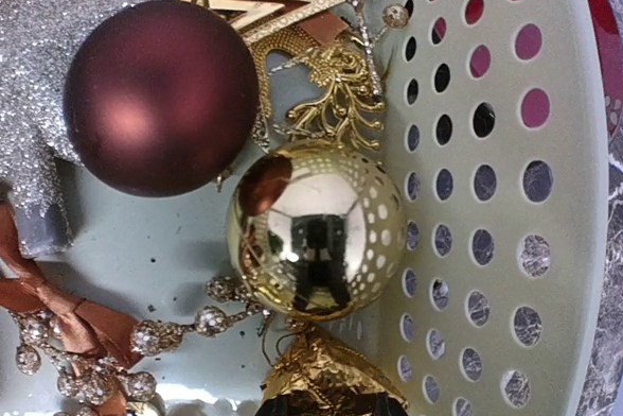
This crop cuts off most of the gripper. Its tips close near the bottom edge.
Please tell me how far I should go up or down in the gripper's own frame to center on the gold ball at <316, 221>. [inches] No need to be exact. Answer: Up by 2 inches.
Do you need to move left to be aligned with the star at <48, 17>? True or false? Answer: True.
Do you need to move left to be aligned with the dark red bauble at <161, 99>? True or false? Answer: True.
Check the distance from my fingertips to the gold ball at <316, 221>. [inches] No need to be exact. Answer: Approximately 2 inches.
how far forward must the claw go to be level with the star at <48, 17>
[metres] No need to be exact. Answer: Approximately 0.03 metres.
